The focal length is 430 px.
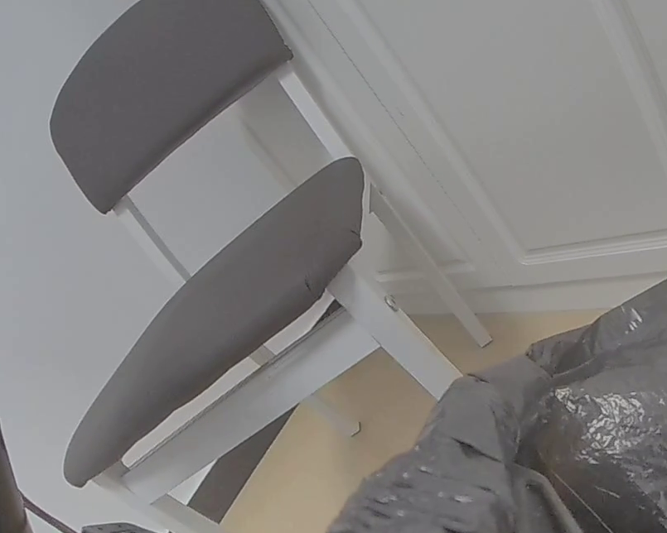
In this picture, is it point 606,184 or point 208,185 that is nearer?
point 606,184

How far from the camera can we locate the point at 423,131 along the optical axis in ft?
1.86

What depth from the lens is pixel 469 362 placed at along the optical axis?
0.76 metres

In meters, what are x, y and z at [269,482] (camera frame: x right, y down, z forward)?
(-0.168, 0.487, 0.959)

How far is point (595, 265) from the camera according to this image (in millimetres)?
536

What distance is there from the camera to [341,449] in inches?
33.63

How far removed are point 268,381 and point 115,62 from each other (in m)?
0.53

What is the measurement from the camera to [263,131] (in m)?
0.83

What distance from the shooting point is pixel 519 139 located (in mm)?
476

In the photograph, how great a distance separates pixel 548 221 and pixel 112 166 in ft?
2.13

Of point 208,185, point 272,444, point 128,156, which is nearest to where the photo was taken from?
point 128,156

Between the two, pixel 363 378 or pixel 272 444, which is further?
pixel 272 444

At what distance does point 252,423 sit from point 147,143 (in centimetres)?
45.2

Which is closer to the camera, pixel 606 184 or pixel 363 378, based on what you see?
pixel 606 184

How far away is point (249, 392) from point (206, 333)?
0.189 ft

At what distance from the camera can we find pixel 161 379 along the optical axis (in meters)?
0.33

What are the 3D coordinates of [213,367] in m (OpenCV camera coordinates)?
(-0.087, 0.070, 0.313)

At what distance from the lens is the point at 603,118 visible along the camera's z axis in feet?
1.24

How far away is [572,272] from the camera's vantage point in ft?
1.89

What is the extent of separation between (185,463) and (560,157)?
0.52 m

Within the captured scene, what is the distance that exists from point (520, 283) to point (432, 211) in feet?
0.64

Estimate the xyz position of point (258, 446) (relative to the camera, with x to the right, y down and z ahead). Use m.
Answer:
(-0.202, 0.440, 1.063)

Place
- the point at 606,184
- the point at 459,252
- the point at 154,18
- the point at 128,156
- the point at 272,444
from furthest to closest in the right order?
1. the point at 272,444
2. the point at 459,252
3. the point at 128,156
4. the point at 154,18
5. the point at 606,184
